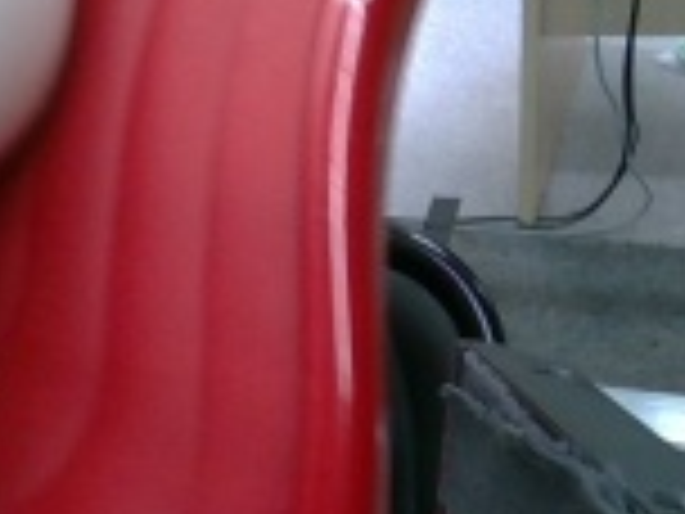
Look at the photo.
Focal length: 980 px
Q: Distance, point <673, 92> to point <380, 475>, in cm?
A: 197.0
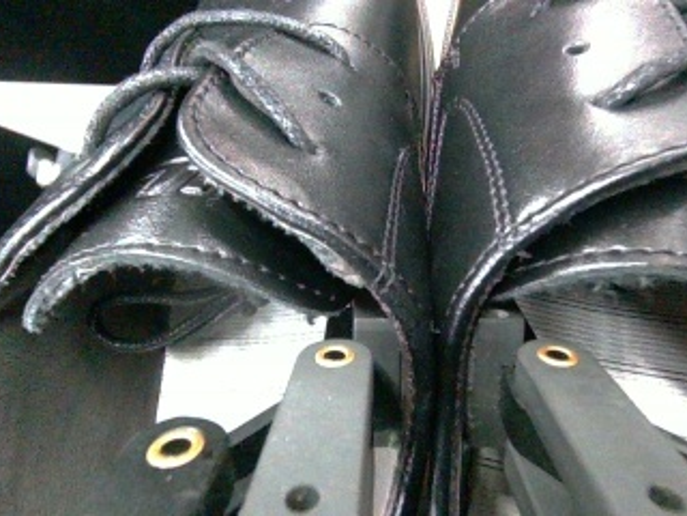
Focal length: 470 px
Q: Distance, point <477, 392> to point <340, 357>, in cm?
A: 2.7
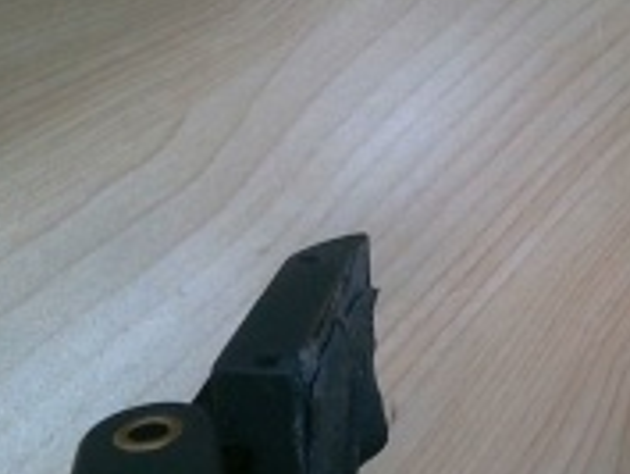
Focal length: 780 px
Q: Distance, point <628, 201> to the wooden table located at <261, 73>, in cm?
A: 10.0
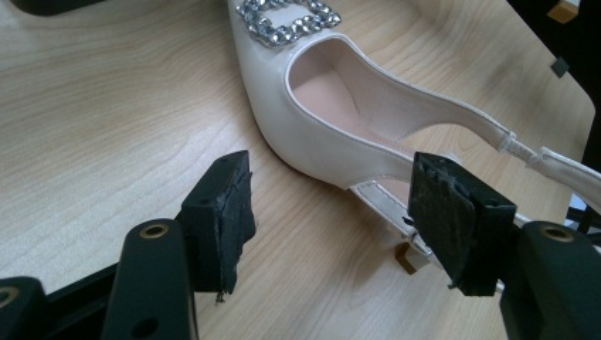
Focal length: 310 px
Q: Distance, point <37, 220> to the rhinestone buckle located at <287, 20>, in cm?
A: 15.5
